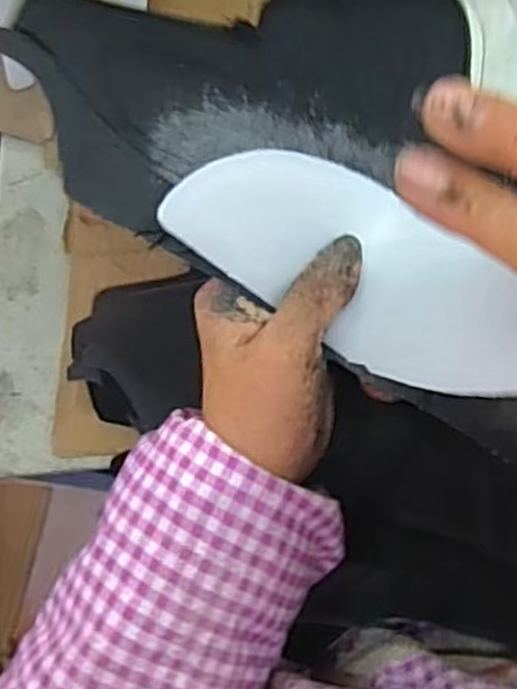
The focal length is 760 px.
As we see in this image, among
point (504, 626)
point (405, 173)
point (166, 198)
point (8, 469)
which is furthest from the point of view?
point (8, 469)

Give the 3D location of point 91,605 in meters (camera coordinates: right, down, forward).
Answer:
(-0.062, 0.098, 0.322)

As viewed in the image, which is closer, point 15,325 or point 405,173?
point 405,173

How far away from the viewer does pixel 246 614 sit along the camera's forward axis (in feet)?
1.044

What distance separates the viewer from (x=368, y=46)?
31.6cm

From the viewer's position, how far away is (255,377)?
0.305m

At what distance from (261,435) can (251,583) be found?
57mm

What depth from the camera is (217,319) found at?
1.024ft

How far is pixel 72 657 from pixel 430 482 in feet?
0.550

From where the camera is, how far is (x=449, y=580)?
372 mm

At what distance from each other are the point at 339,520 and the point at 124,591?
0.291 ft

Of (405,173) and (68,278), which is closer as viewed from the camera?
(405,173)

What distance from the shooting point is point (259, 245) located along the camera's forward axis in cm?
31.0

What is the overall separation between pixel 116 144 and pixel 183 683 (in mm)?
211

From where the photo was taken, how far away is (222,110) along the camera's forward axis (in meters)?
0.312

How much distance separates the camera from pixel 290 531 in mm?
319

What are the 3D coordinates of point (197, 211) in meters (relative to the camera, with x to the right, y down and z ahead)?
(-0.023, -0.053, 0.296)

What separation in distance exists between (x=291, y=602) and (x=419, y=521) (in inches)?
2.91

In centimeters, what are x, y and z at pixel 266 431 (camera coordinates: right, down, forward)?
(0.5, 3.2, 30.9)

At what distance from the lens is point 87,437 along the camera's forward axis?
19.77 inches

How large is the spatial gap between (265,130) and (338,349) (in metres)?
0.098

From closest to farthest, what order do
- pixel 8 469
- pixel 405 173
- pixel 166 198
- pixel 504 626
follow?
1. pixel 405 173
2. pixel 166 198
3. pixel 504 626
4. pixel 8 469
